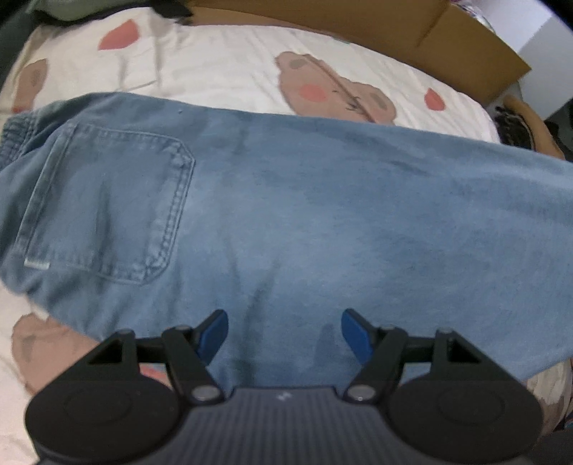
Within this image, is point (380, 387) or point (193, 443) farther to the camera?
point (380, 387)

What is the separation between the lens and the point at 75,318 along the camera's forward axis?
0.513 feet

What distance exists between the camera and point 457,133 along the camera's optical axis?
1.210 ft

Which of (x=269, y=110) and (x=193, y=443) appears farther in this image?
(x=269, y=110)

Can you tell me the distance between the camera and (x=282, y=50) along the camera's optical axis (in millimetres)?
317

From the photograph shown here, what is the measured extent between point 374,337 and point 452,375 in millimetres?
43

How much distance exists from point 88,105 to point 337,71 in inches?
13.23

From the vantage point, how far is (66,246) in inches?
6.44

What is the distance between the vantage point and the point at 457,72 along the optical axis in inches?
16.86

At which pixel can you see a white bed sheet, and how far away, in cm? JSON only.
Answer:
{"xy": [214, 64], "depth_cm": 27.7}

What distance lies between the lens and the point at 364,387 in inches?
2.46

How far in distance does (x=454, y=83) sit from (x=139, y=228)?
704 millimetres

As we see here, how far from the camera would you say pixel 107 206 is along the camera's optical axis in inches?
7.26

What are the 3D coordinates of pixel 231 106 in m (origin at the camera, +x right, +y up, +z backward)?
(-0.064, 0.167, -0.264)

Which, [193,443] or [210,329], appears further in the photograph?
[210,329]

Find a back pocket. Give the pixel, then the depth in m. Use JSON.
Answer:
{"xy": [107, 207], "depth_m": 0.184}

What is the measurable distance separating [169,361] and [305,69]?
0.383 metres

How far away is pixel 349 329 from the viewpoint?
0.125 metres

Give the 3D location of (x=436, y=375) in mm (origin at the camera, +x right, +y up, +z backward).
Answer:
(42, -35, -62)

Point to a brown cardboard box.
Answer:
(429, 39)
